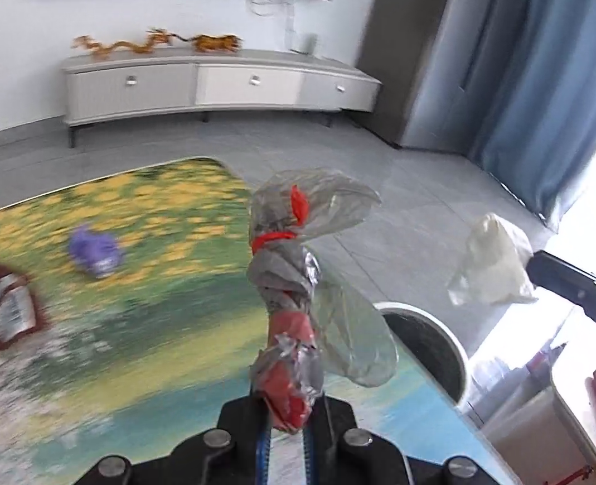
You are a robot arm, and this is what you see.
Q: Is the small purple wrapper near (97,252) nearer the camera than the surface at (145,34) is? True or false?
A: True
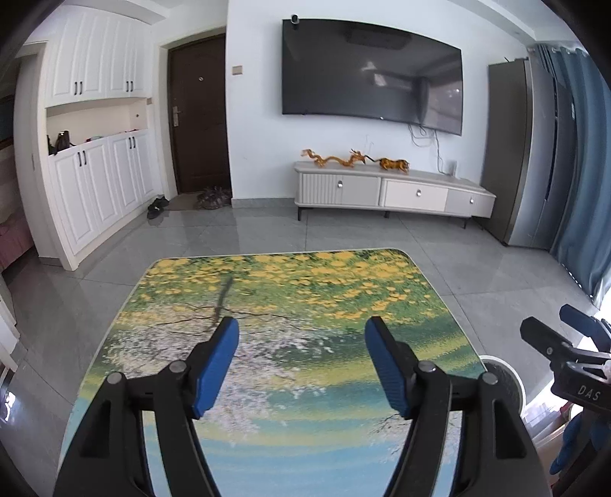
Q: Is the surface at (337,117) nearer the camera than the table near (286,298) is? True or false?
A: False
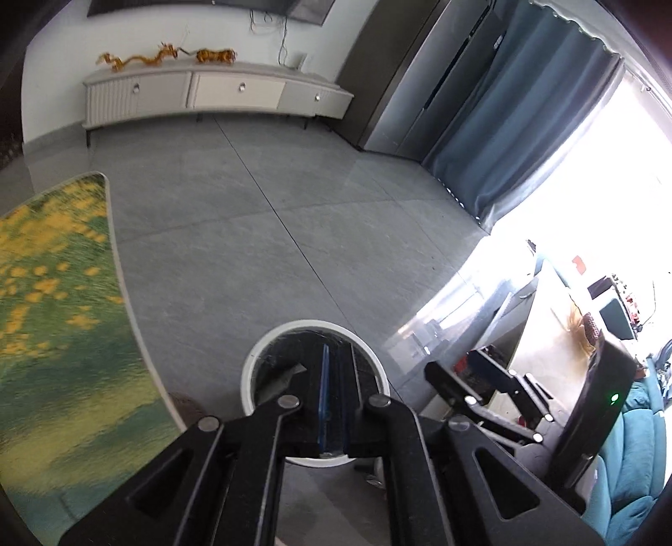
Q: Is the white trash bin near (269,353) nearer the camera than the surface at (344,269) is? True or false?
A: True
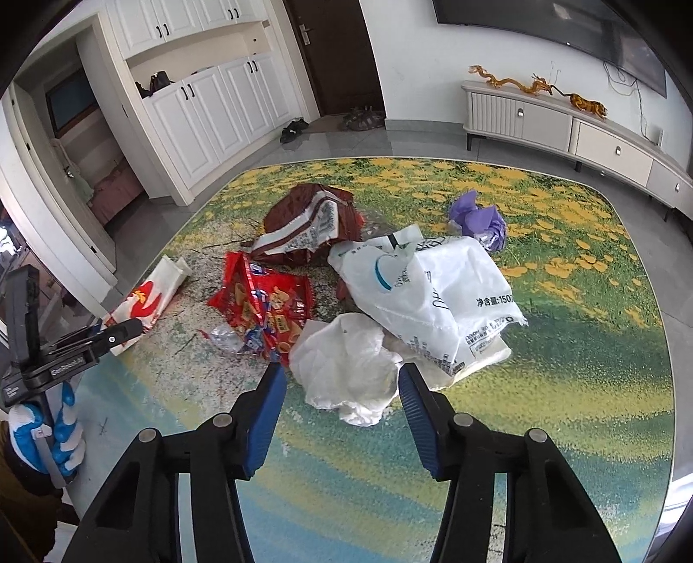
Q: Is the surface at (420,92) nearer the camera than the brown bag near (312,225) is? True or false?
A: False
